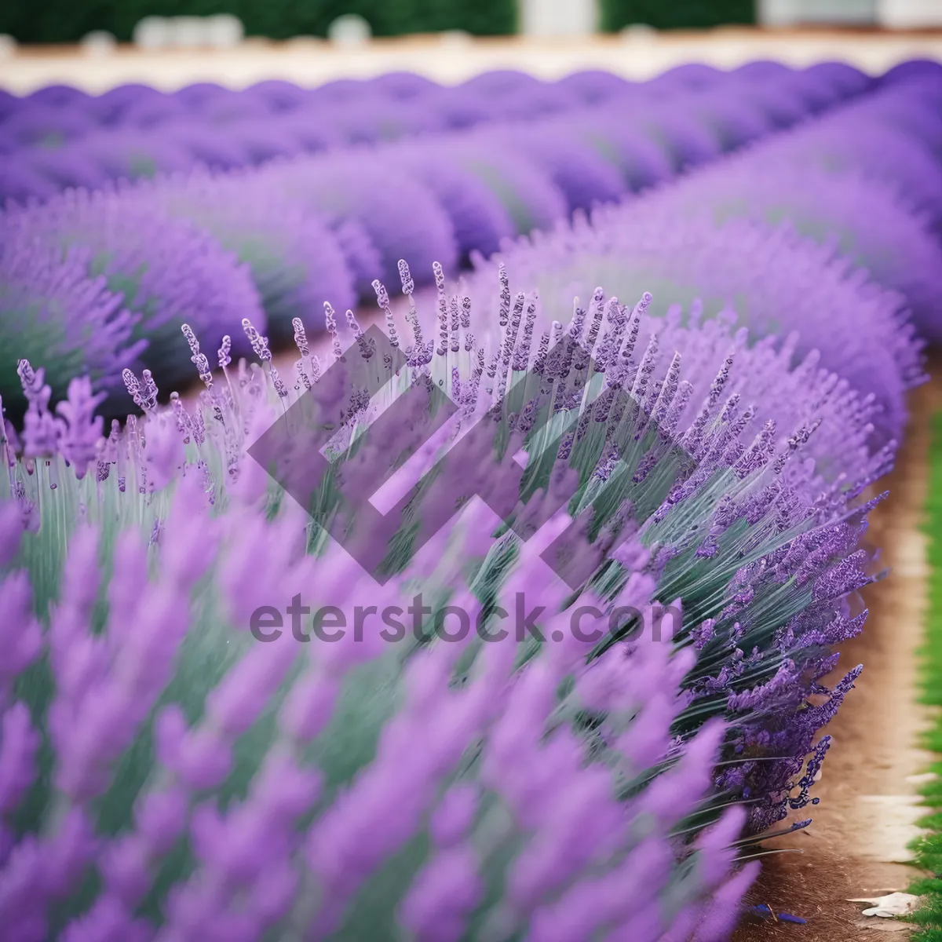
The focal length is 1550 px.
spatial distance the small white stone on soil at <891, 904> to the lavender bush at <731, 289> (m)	1.02
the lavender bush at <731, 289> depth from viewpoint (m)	2.21
